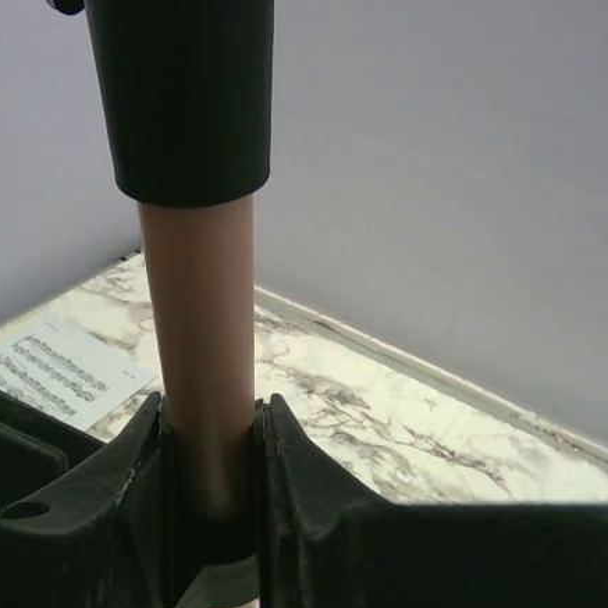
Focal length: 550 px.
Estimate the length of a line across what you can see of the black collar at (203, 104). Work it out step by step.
Real size ≈ 2.3 cm
Edge pixels: (103, 104), (270, 104)
Size in the image = 270 - 103 = 167 px
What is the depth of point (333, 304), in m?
0.701
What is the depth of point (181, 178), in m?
0.075
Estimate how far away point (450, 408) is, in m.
0.581
